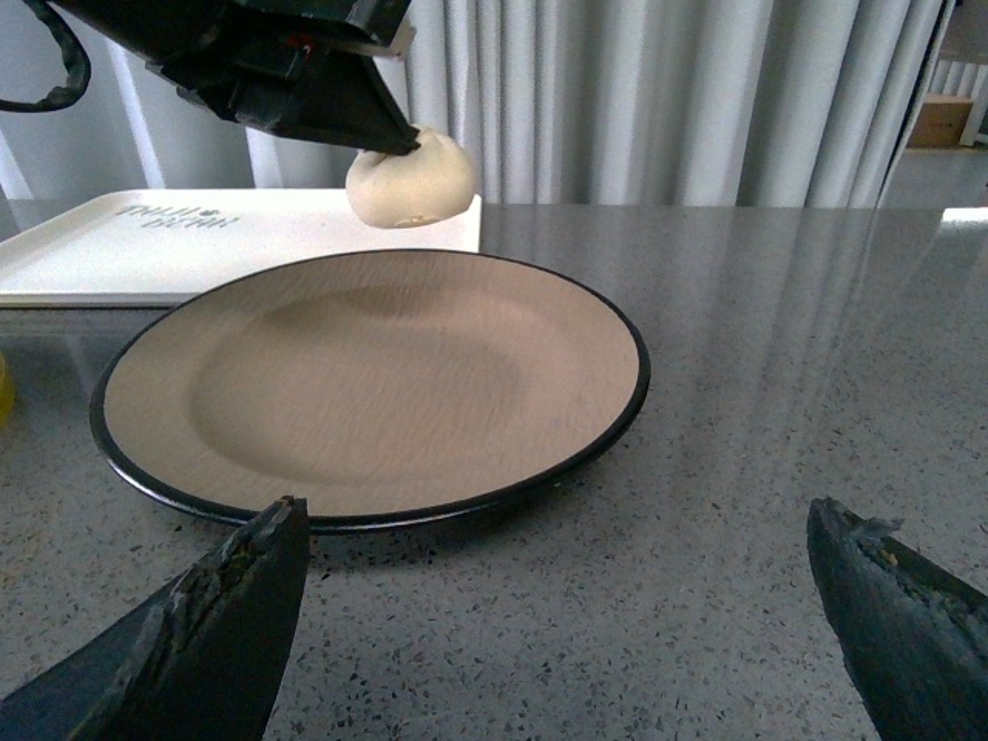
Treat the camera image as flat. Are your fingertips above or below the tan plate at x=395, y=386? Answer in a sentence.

The fingertips appear below the tan plate at x=395, y=386 in the camera image.

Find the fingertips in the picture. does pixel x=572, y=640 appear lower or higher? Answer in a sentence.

In the picture, pixel x=572, y=640 appears lower than the fingertips.

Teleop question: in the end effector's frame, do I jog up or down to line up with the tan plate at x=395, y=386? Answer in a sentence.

In the tool frame, the vertical direction toward the tan plate at x=395, y=386 is down.

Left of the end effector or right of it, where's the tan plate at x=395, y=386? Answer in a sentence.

Aligning the TCP with the tan plate at x=395, y=386 requires a shift to the left.

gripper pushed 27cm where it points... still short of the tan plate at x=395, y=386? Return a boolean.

false

